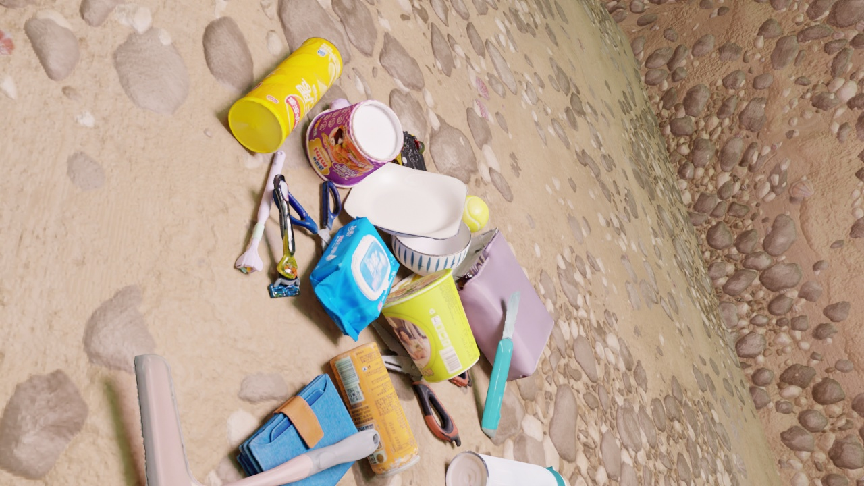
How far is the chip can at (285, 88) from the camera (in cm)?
80.9
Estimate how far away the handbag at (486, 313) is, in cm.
97.7
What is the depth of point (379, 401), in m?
0.687
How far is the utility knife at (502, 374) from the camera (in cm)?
90.9
